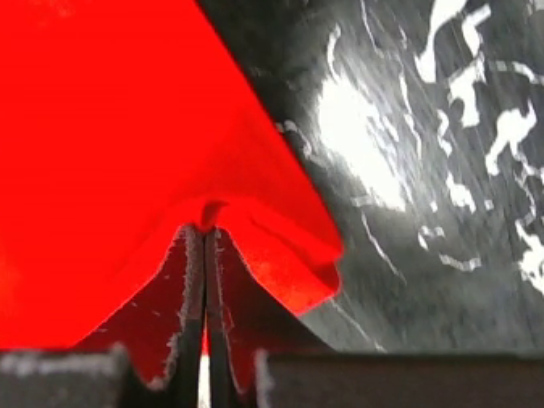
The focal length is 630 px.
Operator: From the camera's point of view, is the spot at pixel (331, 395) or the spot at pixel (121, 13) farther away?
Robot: the spot at pixel (121, 13)
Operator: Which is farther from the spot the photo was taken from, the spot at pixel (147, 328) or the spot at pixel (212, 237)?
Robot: the spot at pixel (212, 237)
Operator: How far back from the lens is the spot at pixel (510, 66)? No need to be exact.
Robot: approx. 20cm
